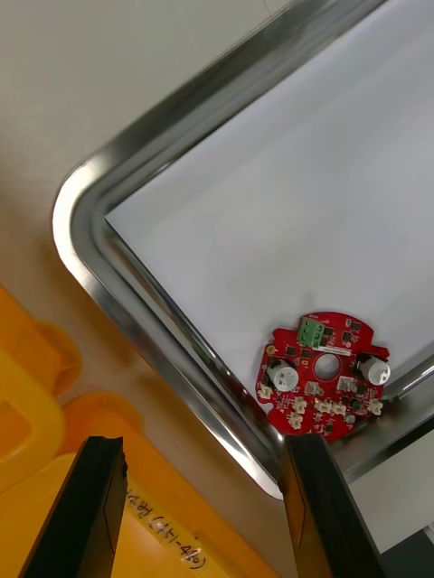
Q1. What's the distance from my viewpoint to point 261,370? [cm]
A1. 23.2 cm

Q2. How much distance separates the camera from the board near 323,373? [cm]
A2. 23.8 cm

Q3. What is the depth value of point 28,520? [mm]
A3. 174 mm

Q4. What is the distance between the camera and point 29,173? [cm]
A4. 19.3 cm

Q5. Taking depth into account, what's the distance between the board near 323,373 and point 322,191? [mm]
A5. 119 mm

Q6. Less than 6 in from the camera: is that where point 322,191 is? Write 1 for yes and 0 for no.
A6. 0

